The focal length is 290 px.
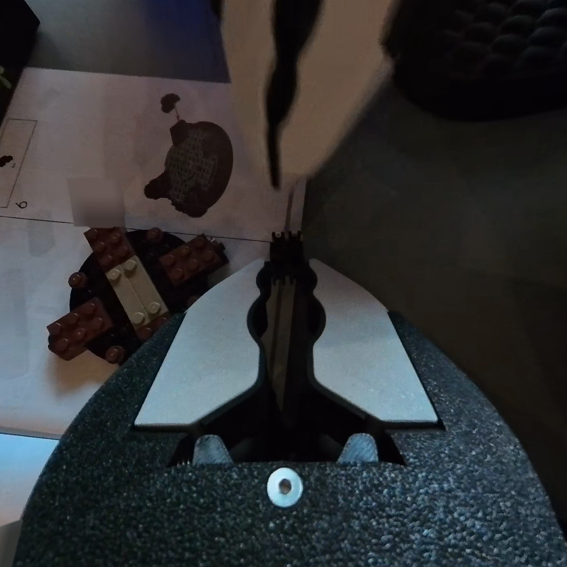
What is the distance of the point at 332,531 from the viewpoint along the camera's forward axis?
1.77 inches

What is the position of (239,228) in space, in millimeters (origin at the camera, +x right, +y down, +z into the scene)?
(-23, -29, 153)

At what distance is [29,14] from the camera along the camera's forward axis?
175mm

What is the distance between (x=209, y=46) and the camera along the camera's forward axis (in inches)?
7.07

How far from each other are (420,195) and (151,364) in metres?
0.150

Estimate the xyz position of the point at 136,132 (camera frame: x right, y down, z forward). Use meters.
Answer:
(-0.083, -0.086, 0.166)

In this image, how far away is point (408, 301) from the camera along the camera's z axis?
5.64 inches

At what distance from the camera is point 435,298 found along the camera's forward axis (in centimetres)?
14.3

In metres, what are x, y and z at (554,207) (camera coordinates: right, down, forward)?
(0.143, -0.041, 0.153)

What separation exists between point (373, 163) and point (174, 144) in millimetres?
111

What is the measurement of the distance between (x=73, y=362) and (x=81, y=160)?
108mm

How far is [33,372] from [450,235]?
0.212 m

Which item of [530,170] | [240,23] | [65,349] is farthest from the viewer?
[530,170]

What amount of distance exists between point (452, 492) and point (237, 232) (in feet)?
0.427

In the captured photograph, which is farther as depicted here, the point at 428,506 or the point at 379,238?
the point at 379,238

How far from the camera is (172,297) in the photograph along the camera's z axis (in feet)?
0.453

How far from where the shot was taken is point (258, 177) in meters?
0.159

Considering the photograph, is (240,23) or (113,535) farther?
(240,23)

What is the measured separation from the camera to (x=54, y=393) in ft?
0.440

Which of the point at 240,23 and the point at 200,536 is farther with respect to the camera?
the point at 240,23

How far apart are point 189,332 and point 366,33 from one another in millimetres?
98

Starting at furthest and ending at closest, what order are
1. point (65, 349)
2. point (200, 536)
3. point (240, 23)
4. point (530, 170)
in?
point (530, 170)
point (65, 349)
point (240, 23)
point (200, 536)

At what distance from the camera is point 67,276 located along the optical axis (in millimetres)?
147
